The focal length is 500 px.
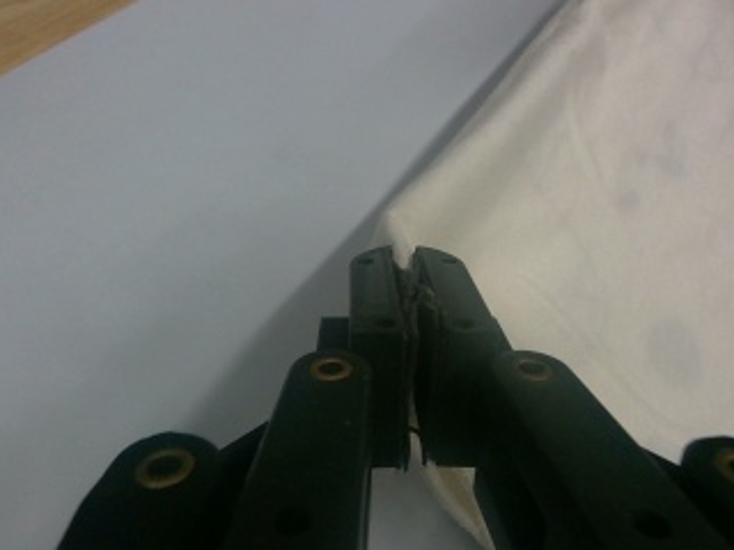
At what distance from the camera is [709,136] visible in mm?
217

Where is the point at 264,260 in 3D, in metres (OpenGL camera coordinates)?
(-0.035, 0.005, -0.172)

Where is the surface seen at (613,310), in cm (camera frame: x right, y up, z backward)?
(8.3, -1.2, -16.9)

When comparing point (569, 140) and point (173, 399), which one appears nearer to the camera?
point (173, 399)

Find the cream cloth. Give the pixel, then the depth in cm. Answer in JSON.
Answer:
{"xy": [615, 207], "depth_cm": 18.9}

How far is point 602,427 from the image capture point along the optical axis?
62 mm

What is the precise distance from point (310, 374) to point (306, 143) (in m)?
0.15

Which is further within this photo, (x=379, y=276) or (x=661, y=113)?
(x=661, y=113)

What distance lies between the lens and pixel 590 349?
160 millimetres

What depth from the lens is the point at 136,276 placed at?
165 millimetres

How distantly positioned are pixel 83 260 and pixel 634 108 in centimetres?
22.5

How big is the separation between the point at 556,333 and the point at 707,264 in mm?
74

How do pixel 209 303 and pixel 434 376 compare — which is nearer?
pixel 434 376

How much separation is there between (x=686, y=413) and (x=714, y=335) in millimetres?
37

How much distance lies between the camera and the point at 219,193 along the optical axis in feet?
0.61

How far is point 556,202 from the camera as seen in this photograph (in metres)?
0.18

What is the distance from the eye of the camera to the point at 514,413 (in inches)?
2.60

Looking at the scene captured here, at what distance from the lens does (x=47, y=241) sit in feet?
0.56
